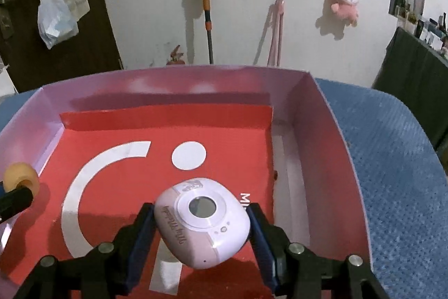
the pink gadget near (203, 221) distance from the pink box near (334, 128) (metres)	0.10
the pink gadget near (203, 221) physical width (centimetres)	4
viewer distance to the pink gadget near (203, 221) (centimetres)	10
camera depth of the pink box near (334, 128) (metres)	0.12
